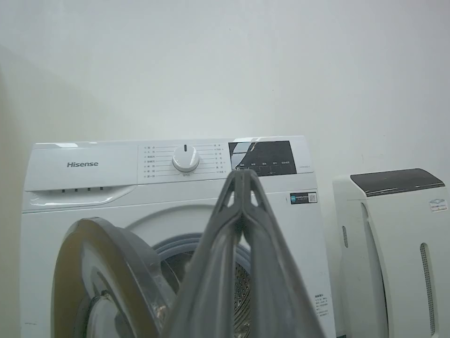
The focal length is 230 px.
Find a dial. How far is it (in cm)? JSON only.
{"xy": [185, 158], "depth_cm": 47.2}
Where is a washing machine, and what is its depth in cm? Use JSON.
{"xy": [85, 176], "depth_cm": 43.7}
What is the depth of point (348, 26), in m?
1.147
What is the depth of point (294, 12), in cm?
110.6
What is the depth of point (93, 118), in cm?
89.6
